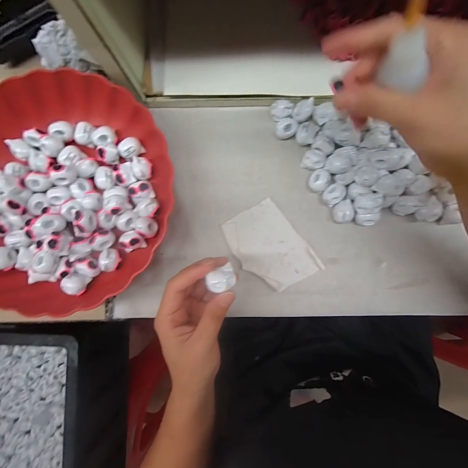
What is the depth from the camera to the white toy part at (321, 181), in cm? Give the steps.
Edge pixels: (320, 168), (320, 193)
True size parallel to the image plane ≈ 2.8 cm
Size in pixels = 193 - 168 = 25 px
Focal length ≈ 220 px
Depth = focal length × true size / size in pixels = 220 × 2.8 / 25 = 24.6 cm
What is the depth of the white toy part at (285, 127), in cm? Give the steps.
Edge pixels: (275, 127), (298, 127)
True size parallel to the image plane ≈ 2.7 cm
Size in pixels = 298 - 275 = 23 px
Depth = focal length × true size / size in pixels = 220 × 2.7 / 23 = 25.8 cm
